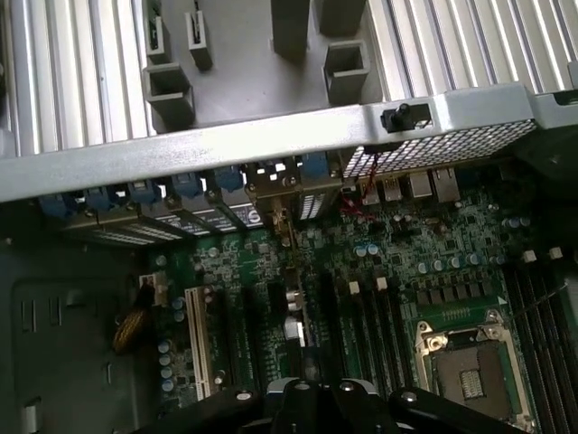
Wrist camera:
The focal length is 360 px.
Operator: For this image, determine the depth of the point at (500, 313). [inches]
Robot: 10.8 in or so.
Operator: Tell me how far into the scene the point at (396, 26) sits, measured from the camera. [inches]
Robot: Roughly 13.5 in.
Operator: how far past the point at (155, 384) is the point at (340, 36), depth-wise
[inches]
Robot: My estimate is 2.8 in.
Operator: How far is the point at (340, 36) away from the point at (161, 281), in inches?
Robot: About 10.7 in.
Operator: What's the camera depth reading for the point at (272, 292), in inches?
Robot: 10.9 in.
